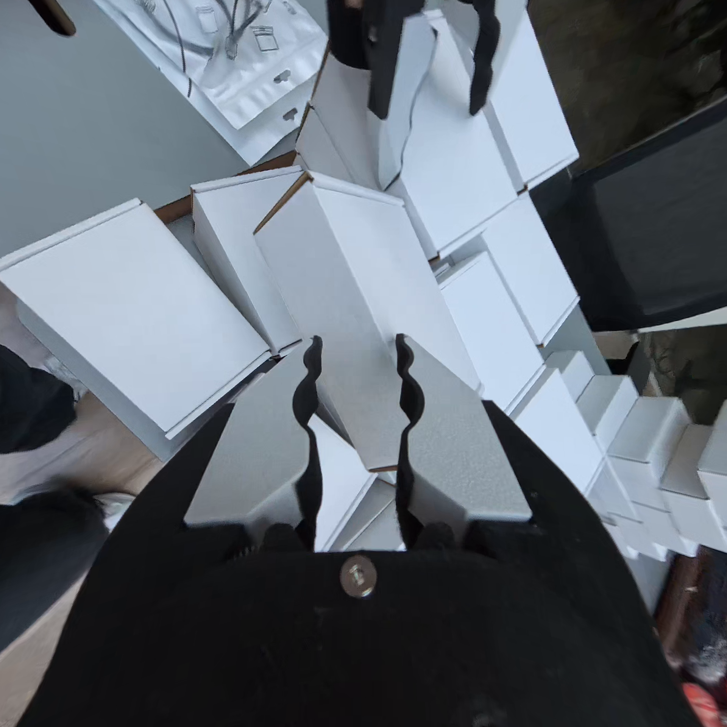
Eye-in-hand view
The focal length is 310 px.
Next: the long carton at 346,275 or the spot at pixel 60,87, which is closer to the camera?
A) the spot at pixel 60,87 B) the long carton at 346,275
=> B
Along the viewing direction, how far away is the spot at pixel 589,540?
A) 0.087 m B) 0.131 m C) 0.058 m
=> C
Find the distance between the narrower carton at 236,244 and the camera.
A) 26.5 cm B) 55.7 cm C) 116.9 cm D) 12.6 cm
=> A
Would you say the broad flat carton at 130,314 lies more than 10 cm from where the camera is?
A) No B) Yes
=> B
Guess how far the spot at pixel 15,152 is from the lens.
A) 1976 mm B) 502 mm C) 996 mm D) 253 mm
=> D
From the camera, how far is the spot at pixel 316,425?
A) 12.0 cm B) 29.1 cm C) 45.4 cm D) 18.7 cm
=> B
